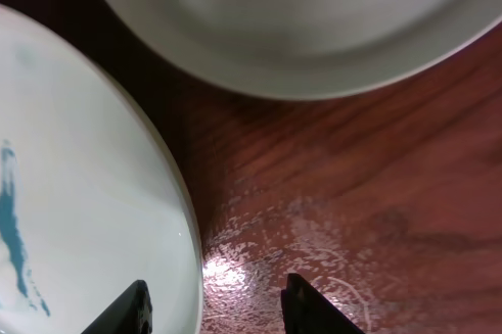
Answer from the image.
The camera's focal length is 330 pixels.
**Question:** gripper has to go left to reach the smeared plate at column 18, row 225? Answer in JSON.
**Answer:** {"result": true}

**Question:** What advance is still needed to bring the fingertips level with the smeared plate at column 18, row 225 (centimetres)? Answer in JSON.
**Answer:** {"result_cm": 6.6}

